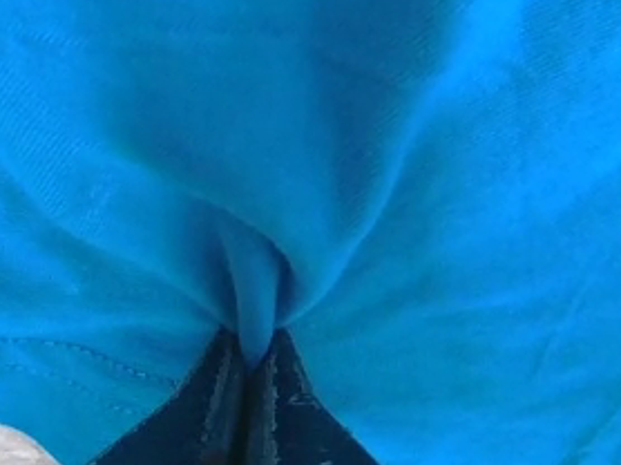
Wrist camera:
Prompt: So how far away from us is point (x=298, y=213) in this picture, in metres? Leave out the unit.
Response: 0.126

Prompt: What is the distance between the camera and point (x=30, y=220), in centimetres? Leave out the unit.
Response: 12.8

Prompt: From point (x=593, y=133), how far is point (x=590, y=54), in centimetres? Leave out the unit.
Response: 1.2

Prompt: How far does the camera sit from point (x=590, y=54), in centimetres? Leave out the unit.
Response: 11.4

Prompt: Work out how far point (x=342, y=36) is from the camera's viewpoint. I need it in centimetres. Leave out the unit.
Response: 11.1

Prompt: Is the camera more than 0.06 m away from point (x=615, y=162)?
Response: yes

